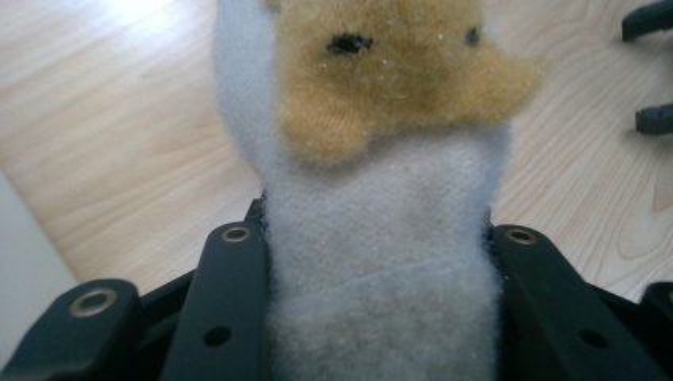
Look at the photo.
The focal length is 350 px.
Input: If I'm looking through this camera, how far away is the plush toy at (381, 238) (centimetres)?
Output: Roughly 6.9 cm from the viewpoint.
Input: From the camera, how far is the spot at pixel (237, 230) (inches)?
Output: Somewhere near 3.3 in.
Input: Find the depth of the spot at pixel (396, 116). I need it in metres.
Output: Close to 0.070 m.
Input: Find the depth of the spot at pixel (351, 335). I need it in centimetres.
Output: Its depth is about 6.5 cm.
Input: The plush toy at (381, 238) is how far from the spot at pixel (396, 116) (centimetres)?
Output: ~2.5 cm
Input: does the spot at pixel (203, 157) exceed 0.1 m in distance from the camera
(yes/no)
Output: yes
